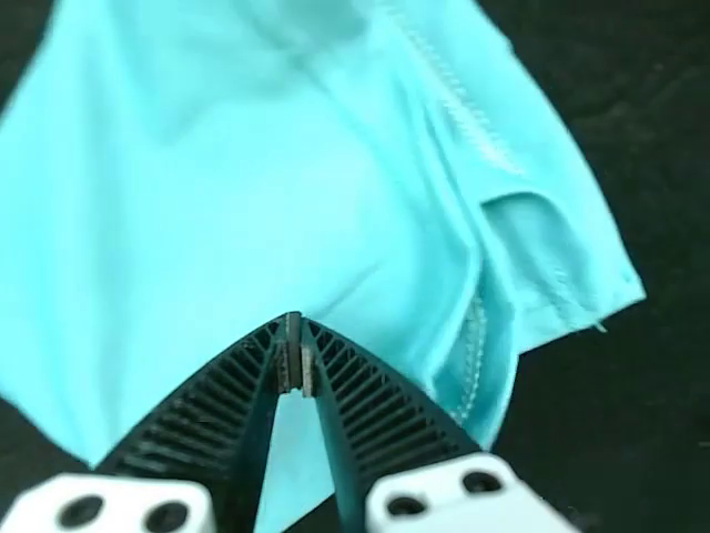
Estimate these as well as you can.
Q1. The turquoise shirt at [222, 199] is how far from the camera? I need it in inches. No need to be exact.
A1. 6 inches

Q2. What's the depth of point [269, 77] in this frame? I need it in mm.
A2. 155 millimeters

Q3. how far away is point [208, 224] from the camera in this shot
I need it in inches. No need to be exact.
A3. 6 inches

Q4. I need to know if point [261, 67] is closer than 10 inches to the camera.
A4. yes

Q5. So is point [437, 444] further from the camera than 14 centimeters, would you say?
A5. no

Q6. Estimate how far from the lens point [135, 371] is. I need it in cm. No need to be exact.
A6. 16 centimeters

